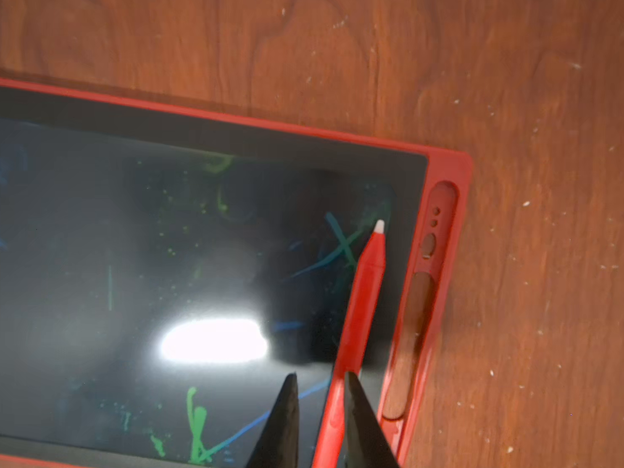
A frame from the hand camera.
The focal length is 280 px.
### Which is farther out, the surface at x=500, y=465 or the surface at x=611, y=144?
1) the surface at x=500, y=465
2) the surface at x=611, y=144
1) the surface at x=500, y=465

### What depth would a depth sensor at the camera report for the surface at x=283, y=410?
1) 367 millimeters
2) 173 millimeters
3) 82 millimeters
3) 82 millimeters

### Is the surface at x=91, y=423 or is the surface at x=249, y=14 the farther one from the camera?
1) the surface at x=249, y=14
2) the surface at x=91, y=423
2) the surface at x=91, y=423

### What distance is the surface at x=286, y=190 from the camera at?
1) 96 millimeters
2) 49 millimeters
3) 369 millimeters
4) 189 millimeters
1) 96 millimeters

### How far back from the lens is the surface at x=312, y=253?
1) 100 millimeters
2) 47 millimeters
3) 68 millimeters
1) 100 millimeters

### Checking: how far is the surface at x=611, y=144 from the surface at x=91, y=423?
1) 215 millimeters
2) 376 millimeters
1) 215 millimeters

